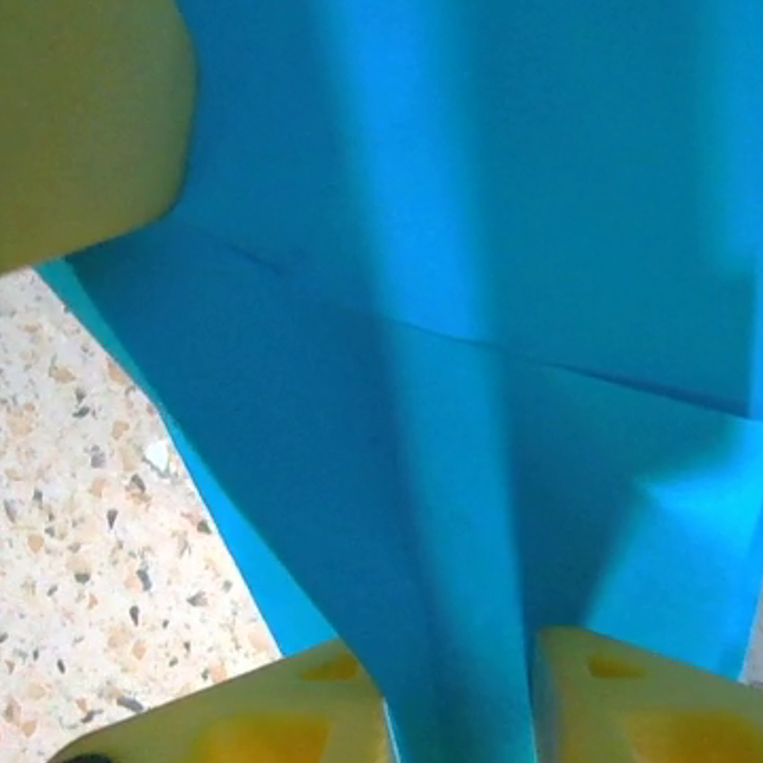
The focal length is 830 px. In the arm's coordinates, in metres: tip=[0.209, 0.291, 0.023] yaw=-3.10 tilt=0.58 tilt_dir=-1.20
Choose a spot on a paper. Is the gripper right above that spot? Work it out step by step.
Paper: pixel (605, 98)
Where the gripper would land: (483, 651)
Offset right in the image ≈ 0.016 m
Offset up in the image ≈ 0.067 m
Image right, in the arm's axes = (cos(yaw), sin(yaw)) = (cos(-3.10), sin(-3.10)) = (-0.999, -0.042)
Image up, in the arm's axes = (-sin(yaw), cos(yaw)) = (0.042, -0.999)
Move = offset right × image right + offset up × image up = 0.016 × (-0.999, -0.042) + 0.067 × (0.042, -0.999) = (-0.013, -0.068) m
Goal = tip + move = (0.209, 0.291) + (-0.013, -0.068) = (0.196, 0.223) m
Length of the move = √((-0.013)² + (-0.068)²) = 0.069 m
Lined up (within 0.02 m)? 0.069 ≥ 0.02, so no
